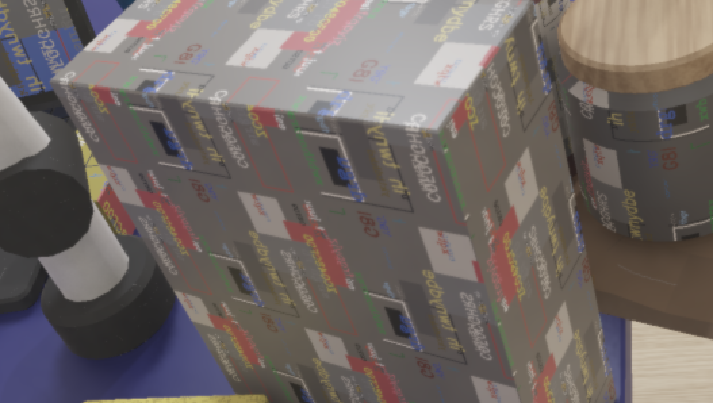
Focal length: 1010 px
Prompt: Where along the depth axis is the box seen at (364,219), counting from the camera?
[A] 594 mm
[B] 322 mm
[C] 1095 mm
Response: [B]

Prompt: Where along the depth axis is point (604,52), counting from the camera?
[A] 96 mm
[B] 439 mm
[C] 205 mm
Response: [B]

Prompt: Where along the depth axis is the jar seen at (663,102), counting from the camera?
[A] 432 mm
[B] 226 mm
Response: [A]

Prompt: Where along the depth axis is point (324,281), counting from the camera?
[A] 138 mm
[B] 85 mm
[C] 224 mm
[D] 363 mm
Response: [D]

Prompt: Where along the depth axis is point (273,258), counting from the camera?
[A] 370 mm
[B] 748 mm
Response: [A]

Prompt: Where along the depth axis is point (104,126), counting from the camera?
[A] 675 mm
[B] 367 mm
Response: [B]

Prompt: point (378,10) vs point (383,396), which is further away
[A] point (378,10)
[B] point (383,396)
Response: [B]

